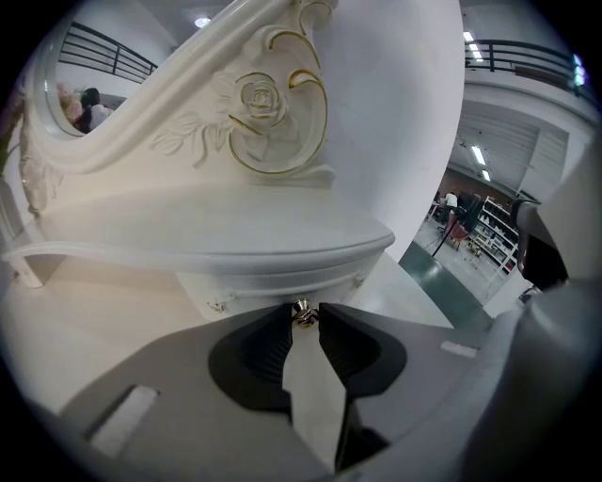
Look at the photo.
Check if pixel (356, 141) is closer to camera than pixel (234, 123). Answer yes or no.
no
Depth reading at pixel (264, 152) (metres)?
approx. 0.145m
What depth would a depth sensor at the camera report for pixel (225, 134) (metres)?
approx. 0.120m
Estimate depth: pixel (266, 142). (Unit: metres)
approx. 0.139m
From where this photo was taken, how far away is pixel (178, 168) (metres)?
approx. 0.123m
